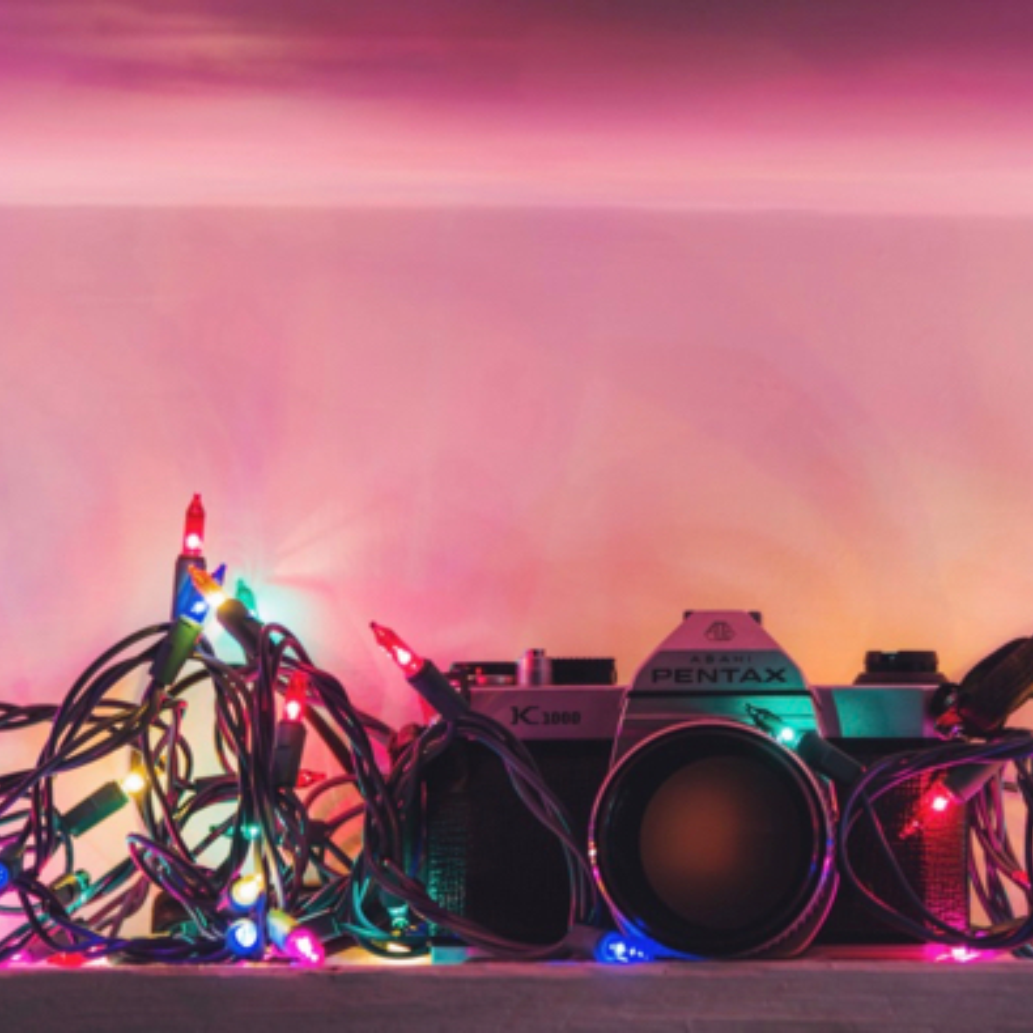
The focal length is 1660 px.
distance camera to the film camera	16.2 in
the lens barrel camera depth	16.1 in
the point at (908, 254) z-depth	23.4 in
the point at (890, 328) depth value	23.1 in
camera depth of the point at (268, 757)	17.4 in
the point at (832, 244) depth (from camera)	23.5 in
